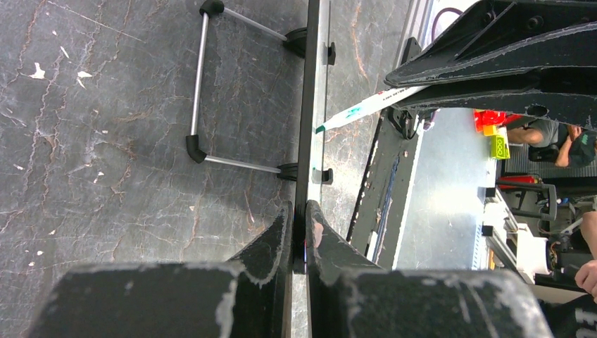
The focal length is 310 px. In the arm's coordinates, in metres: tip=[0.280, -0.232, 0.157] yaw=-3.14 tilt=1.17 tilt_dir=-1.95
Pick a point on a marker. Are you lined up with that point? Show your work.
Marker: at (392, 95)
Spot straight below the gripper: (185, 210)
Gap right in the image ≈ 0.062 m
Gap up in the image ≈ 0.069 m
Image right, in the arm's axes = (cos(yaw), sin(yaw)) = (cos(-3.14), sin(-3.14)) = (-1.000, -0.002)
Image up, in the arm's axes = (-sin(yaw), cos(yaw)) = (0.002, -1.000)
Move = gap right × image right + gap up × image up = 0.062 × (-1.000, -0.002) + 0.069 × (0.002, -1.000) = (-0.062, -0.069) m
Goal = tip + move = (0.280, -0.232) + (-0.062, -0.069) = (0.218, -0.301) m
Distance to move = √((-0.062)² + (-0.069)²) = 0.093 m
Lined up (within 0.02 m)? 0.093 ≥ 0.02, so no
